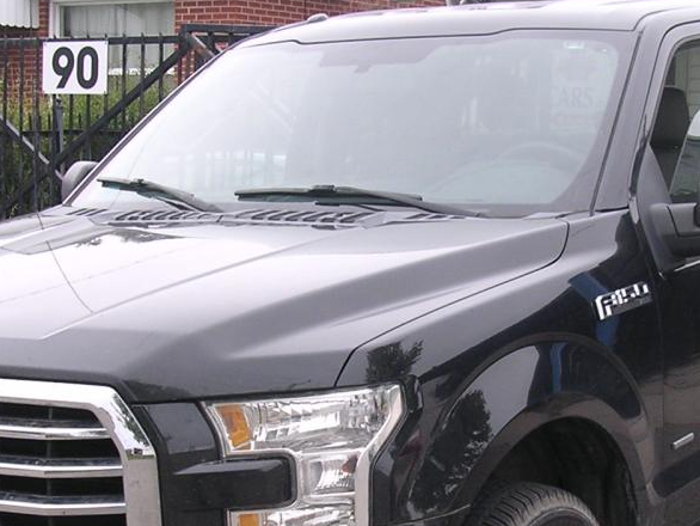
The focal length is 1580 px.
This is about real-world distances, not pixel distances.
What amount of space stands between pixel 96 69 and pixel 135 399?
28.3 feet

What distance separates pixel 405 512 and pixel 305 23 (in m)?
2.82

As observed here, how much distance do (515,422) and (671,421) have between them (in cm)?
85

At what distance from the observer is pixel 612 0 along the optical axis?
5.05m

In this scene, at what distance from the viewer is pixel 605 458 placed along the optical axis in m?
4.01

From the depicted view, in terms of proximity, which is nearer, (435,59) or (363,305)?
(363,305)

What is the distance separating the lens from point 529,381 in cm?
357

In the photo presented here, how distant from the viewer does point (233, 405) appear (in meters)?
3.15

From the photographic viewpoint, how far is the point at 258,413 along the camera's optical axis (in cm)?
316

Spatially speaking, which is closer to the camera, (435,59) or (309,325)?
(309,325)

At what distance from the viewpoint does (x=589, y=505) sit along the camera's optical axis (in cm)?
408

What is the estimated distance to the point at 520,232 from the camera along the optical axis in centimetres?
394

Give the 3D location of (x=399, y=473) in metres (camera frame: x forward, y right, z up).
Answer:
(3.18, 0.10, -0.43)

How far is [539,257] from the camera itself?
3.87 m

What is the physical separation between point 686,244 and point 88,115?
331 inches

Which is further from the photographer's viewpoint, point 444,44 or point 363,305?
point 444,44

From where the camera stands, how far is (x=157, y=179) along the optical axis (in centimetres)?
494

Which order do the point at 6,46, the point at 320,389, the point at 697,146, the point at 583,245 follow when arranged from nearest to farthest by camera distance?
the point at 320,389 → the point at 583,245 → the point at 697,146 → the point at 6,46

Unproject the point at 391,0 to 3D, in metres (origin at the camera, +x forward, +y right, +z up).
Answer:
(21.10, 0.55, 3.46)

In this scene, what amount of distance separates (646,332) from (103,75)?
8133 millimetres

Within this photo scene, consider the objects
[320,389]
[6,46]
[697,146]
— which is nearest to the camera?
[320,389]

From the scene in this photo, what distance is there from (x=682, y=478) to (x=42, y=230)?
191cm

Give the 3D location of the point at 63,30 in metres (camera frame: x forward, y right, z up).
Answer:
(22.40, -3.99, 3.23)
